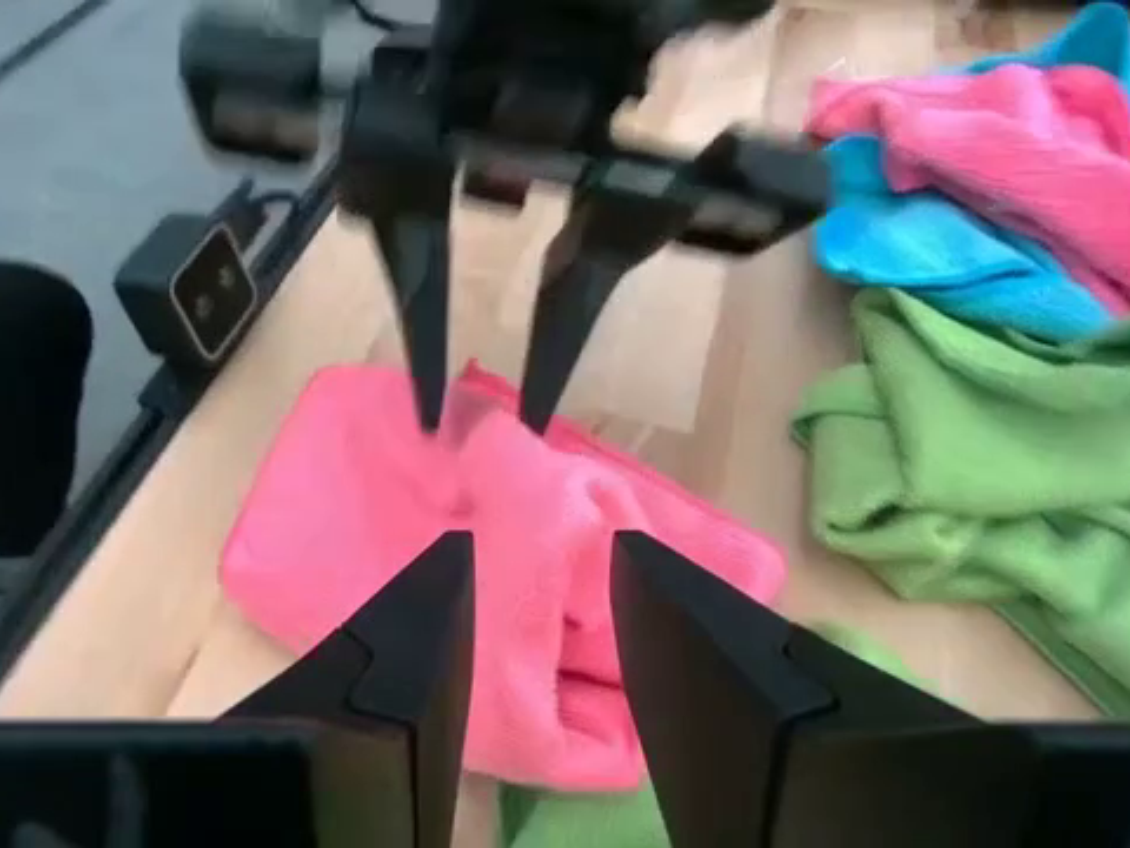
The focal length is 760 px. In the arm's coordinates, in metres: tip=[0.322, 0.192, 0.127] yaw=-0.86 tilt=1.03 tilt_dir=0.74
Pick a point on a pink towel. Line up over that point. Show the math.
Pink towel: pixel (363, 486)
Spot straight below the gripper: (542, 742)
Offset right in the picture ≈ -0.051 m
Offset up in the picture ≈ 0.079 m
Picture right, in the arm's axes = (cos(yaw), sin(yaw)) = (cos(-0.86), sin(-0.86)) = (0.652, -0.758)
Picture up, in the arm's axes = (-sin(yaw), cos(yaw)) = (0.758, 0.652)
Move = offset right × picture right + offset up × picture up = -0.051 × (0.652, -0.758) + 0.079 × (0.758, 0.652) = (0.027, 0.090) m
Target = tip + move = (0.322, 0.192) + (0.027, 0.090) = (0.349, 0.282) m
Distance to move = √(0.027² + 0.090²) = 0.094 m
Lined up before moving (within 0.02 m)? 0.094 ≥ 0.02, so no
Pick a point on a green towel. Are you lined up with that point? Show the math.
Green towel: pixel (1018, 455)
Spot straight below the gripper: (542, 742)
Offset right in the picture ≈ 0.154 m
Offset up in the picture ≈ 0.087 m
Picture right, in the arm's axes = (cos(yaw), sin(yaw)) = (cos(-0.86), sin(-0.86)) = (0.652, -0.758)
Picture up, in the arm's axes = (-sin(yaw), cos(yaw)) = (0.758, 0.652)
Move = offset right × picture right + offset up × picture up = 0.154 × (0.652, -0.758) + 0.087 × (0.758, 0.652) = (0.166, -0.060) m
Target = tip + move = (0.322, 0.192) + (0.166, -0.060) = (0.488, 0.132) m
Distance to move = √(0.166² + (-0.060)²) = 0.177 m
Lined up (within 0.02 m)? 0.177 ≥ 0.02, so no
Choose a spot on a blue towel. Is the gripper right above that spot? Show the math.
Blue towel: pixel (898, 239)
Spot straight below the gripper: (542, 742)
Offset right in the picture ≈ 0.160 m
Offset up in the picture ≈ 0.206 m
Picture right, in the arm's axes = (cos(yaw), sin(yaw)) = (cos(-0.86), sin(-0.86)) = (0.652, -0.758)
Picture up, in the arm's axes = (-sin(yaw), cos(yaw)) = (0.758, 0.652)
Move = offset right × picture right + offset up × picture up = 0.160 × (0.652, -0.758) + 0.206 × (0.758, 0.652) = (0.260, 0.013) m
Target = tip + move = (0.322, 0.192) + (0.260, 0.013) = (0.582, 0.205) m
Distance to move = √(0.260² + 0.013²) = 0.260 m
Lined up (within 0.02 m)? 0.260 ≥ 0.02, so no
